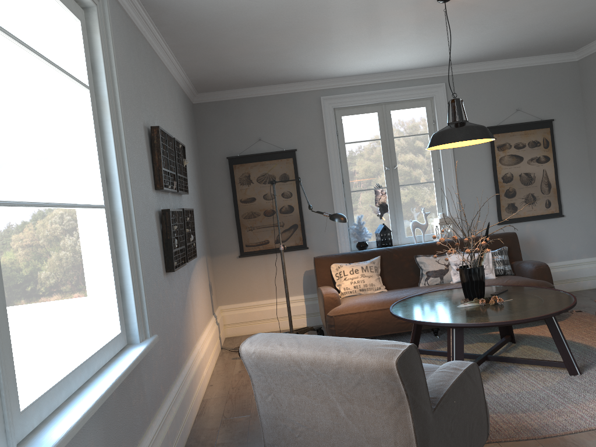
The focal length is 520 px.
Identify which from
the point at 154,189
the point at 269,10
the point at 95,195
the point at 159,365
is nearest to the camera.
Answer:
the point at 95,195

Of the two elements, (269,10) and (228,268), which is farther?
(228,268)

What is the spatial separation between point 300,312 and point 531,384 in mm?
2884

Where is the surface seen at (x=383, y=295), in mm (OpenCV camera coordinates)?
(790, 702, 4780)

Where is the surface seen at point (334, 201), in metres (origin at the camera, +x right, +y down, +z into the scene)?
(0.42, -0.21, 5.84)

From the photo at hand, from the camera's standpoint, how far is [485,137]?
360 centimetres

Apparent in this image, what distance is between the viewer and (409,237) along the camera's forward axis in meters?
5.97

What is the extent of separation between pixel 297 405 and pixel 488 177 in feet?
15.0

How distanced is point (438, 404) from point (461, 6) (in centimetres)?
316

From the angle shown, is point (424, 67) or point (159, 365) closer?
point (159, 365)

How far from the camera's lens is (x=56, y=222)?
19251 mm

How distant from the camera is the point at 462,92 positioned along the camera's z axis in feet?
19.5

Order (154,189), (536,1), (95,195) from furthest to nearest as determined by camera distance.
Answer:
1. (536,1)
2. (154,189)
3. (95,195)

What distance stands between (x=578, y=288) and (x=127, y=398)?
5464 millimetres

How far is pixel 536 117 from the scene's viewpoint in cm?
598

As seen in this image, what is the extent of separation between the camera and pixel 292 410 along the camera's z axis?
2.20m

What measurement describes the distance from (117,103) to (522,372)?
3129 millimetres

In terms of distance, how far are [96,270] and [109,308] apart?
19cm

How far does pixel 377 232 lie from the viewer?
19.1 feet

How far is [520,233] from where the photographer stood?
5992mm

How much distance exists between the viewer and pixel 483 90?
594cm

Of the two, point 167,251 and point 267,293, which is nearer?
point 167,251

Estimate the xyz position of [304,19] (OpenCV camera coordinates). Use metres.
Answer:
(0.05, -1.50, 3.86)
